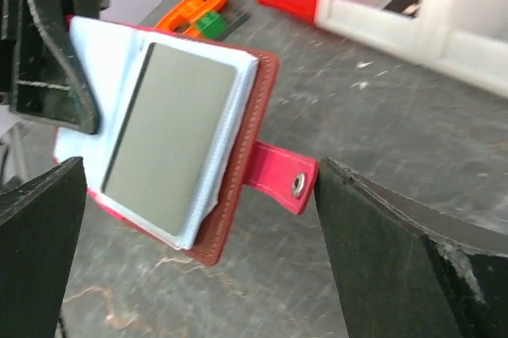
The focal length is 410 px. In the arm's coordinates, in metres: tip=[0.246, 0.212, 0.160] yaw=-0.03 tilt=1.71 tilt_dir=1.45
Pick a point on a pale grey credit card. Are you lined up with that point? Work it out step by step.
Pale grey credit card: pixel (184, 84)
Where the gripper would land if it went straight down: (342, 314)
Error right in the picture ≈ -0.010 m
Error up in the picture ≈ 0.058 m
Picture right, in the arm's axes = (cos(yaw), sin(yaw)) = (cos(-0.03), sin(-0.03)) = (1.000, -0.030)
Picture up, in the arm's axes = (-sin(yaw), cos(yaw)) = (0.030, 1.000)
Move = error right × picture right + error up × picture up = -0.010 × (1.000, -0.030) + 0.058 × (0.030, 1.000) = (-0.008, 0.058) m
Target = tip + move = (0.246, 0.212) + (-0.008, 0.058) = (0.238, 0.270) m
Distance to move = √((-0.008)² + 0.058²) = 0.059 m
Lined up (within 0.02 m)? 0.059 ≥ 0.02, so no
